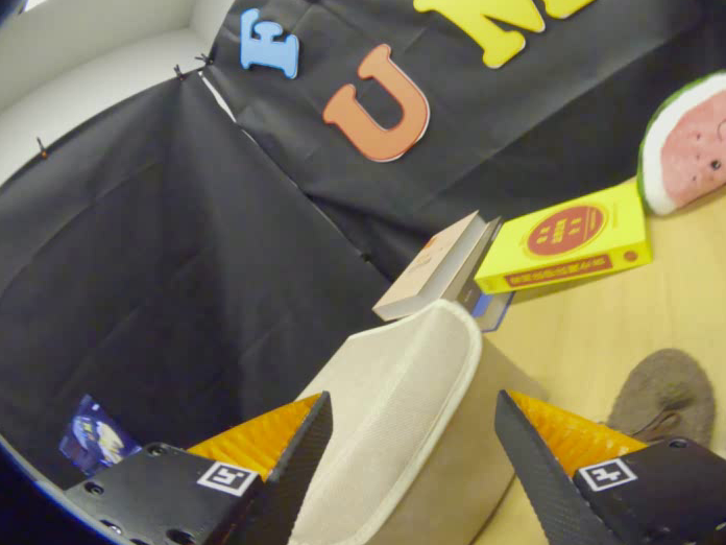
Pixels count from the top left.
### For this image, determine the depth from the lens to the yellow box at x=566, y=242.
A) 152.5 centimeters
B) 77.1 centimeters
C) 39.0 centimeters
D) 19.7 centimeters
C

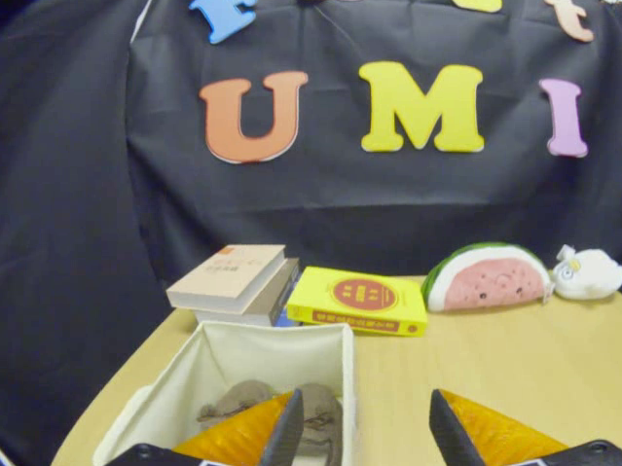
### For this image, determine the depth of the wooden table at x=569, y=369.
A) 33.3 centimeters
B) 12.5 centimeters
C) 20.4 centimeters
A

